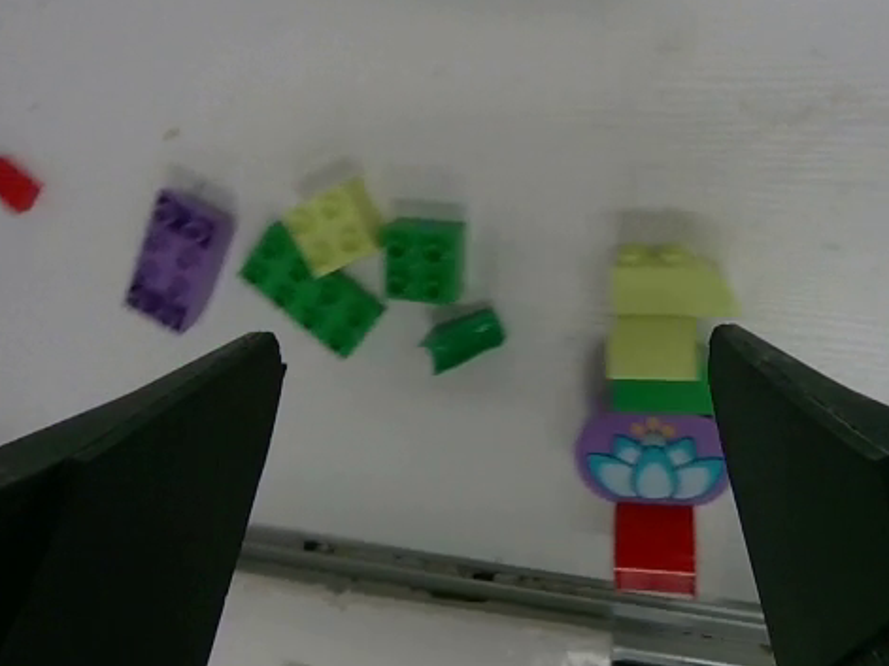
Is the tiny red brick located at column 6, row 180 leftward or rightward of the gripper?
Left.
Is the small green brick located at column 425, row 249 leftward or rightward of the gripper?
Left.
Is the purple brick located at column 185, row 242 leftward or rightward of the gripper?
Left.
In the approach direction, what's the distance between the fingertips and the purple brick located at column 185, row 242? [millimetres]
Roughly 131 millimetres.
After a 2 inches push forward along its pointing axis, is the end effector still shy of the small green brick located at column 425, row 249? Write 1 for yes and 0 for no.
1
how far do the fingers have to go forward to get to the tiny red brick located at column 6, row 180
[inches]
Roughly 6.7 inches.
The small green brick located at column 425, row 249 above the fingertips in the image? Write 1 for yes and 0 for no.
1.
